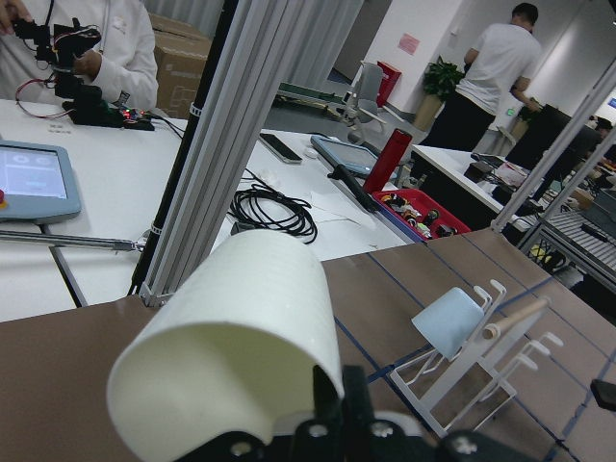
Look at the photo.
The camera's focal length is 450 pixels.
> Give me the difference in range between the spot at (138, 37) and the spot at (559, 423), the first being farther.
63.7 cm.
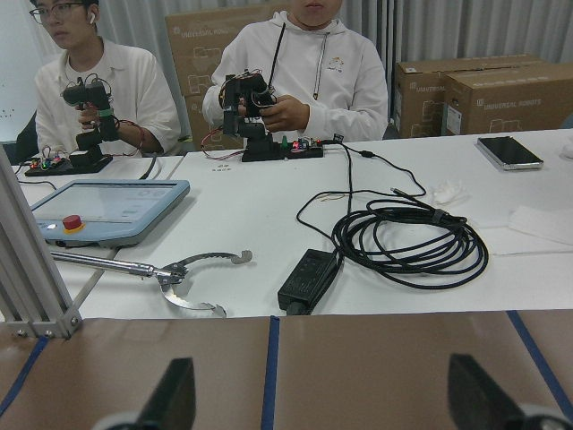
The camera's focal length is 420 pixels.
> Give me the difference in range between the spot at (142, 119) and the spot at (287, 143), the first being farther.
34.8 cm.
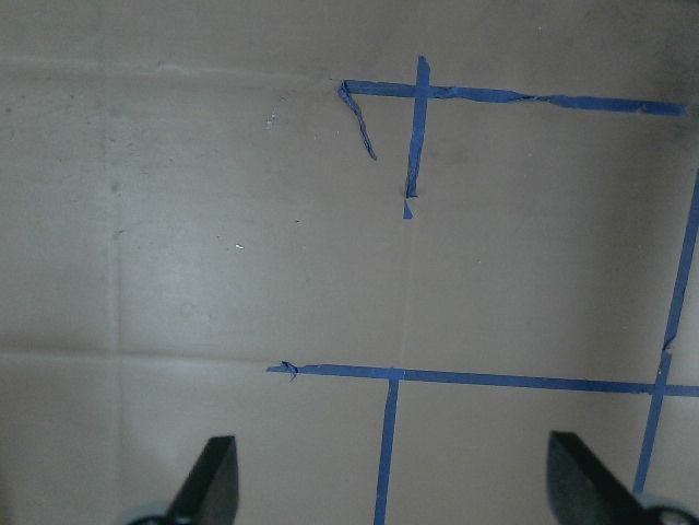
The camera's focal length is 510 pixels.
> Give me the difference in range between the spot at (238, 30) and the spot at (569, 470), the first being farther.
26.6 cm.
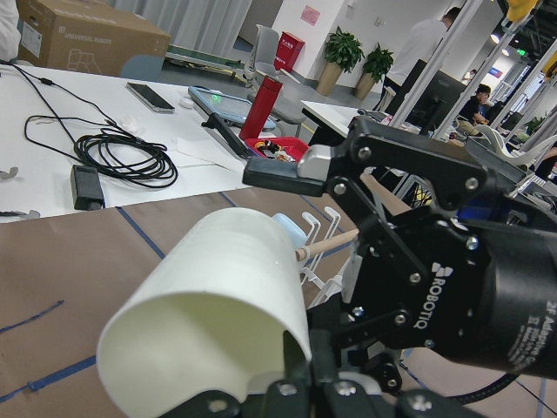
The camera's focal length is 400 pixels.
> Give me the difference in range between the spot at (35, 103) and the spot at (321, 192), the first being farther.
78.0 cm.
